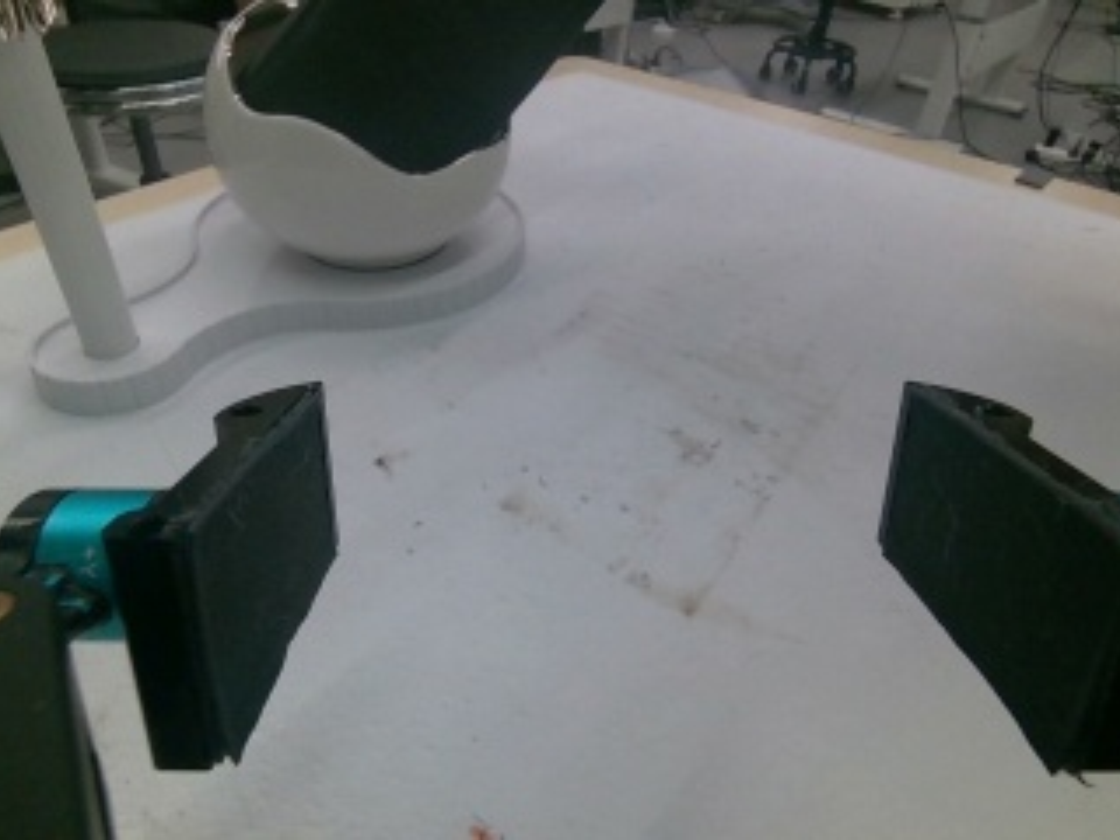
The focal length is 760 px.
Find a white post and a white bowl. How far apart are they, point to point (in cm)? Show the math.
White post: at (15, 75), depth ≈ 23.1 cm
White bowl: at (369, 218), depth ≈ 32.5 cm
Difference across the image ≈ 8.9 cm
Depth difference = 32.5 - 23.1 = 9.4 cm
Distance = √(difference across the image² + depth difference²) = √(8.9² + 9.4²) = 12.9 cm
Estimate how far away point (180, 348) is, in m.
0.31
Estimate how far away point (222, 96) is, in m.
0.31
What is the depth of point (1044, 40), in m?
3.70
